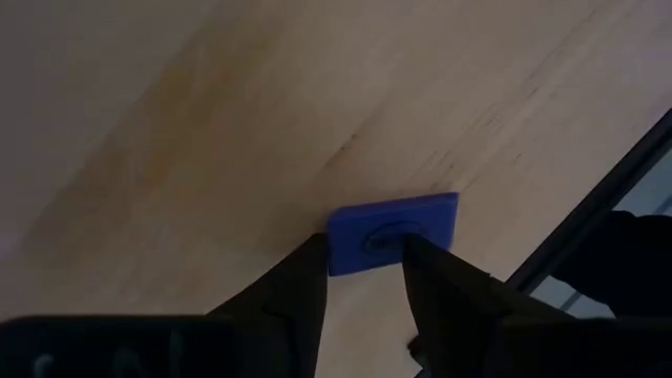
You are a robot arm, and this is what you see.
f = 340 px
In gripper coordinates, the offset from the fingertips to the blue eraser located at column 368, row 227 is 0 centimeters left, 1 centimeter up and 1 centimeter back.
